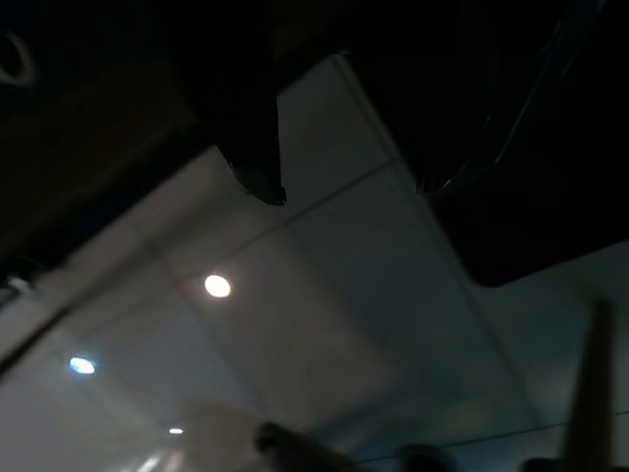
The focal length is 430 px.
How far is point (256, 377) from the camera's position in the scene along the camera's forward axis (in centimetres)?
99.4

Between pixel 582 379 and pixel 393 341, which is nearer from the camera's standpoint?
pixel 582 379

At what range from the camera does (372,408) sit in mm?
905

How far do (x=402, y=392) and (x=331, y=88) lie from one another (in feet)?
1.979

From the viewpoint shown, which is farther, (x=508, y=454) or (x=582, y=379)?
(x=508, y=454)

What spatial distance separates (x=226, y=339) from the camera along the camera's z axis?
0.977 metres

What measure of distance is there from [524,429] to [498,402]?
0.250 feet

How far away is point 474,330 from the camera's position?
2.553 feet

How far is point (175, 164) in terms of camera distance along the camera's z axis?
844 mm

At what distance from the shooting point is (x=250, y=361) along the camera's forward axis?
979mm

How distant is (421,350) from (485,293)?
0.172m

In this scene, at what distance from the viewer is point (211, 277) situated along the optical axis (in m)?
0.924

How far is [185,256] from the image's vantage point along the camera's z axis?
92.6 cm

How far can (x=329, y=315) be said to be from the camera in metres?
0.863

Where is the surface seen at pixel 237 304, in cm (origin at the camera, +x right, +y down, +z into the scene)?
(-16.6, 15.0, 93.0)

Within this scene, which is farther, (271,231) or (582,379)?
(271,231)

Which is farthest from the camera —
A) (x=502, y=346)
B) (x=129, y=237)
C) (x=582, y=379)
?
(x=129, y=237)

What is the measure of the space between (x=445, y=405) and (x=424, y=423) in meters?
0.067

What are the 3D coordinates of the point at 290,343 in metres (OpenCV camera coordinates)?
(-0.051, 0.233, 0.918)

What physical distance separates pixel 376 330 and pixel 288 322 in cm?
18.6

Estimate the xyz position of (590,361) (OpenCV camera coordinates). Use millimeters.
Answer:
(349, 158, 529)

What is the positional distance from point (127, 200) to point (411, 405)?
733 mm

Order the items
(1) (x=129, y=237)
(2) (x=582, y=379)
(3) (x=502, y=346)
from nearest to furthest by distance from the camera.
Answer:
(2) (x=582, y=379)
(3) (x=502, y=346)
(1) (x=129, y=237)
